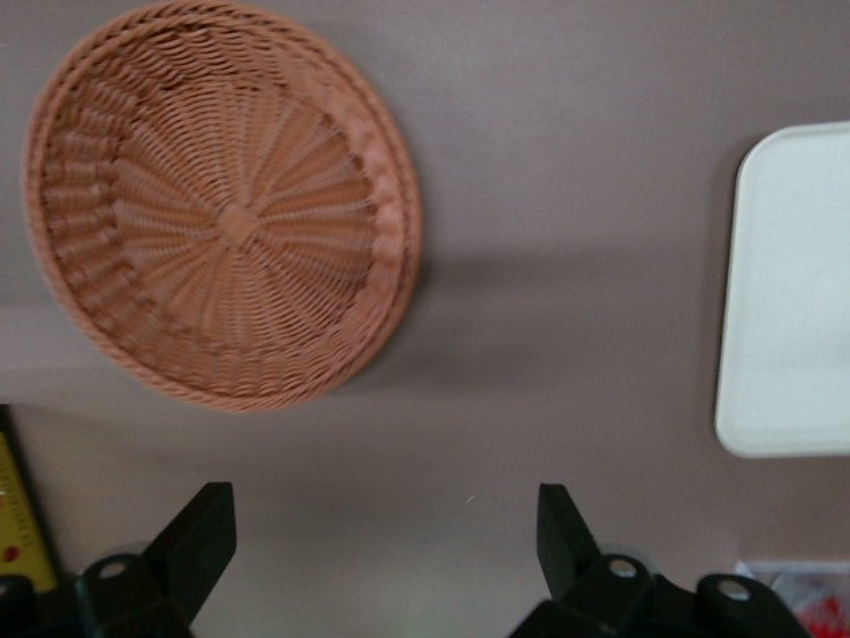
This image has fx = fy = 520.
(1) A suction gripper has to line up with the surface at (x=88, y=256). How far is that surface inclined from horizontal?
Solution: Approx. 60°.
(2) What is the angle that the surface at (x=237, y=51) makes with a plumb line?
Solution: Approx. 31°.
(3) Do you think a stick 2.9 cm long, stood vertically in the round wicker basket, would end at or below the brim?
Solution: Yes.
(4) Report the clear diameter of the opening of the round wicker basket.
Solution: Approx. 27.4 cm.
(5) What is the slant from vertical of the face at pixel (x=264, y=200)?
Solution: Approx. 89°.
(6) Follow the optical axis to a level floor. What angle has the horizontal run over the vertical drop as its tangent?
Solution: Approx. 18°.
